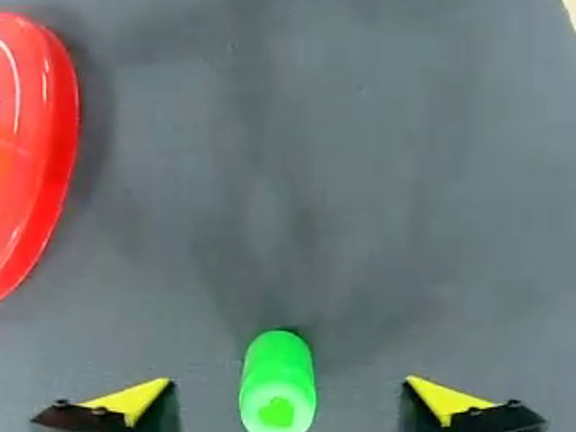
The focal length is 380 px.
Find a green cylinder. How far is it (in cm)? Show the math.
Pixel: (277, 383)
Opposite edges: (241, 386), (312, 386)
Size in the image = 312 - 241 = 71 px
Real size ≈ 2.2 cm
Depth = focal length * real size / size in the image = 380 * 2.2 / 71 = 11.8 cm
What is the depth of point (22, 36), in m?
0.12
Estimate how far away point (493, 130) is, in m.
0.15
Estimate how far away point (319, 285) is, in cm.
15.5
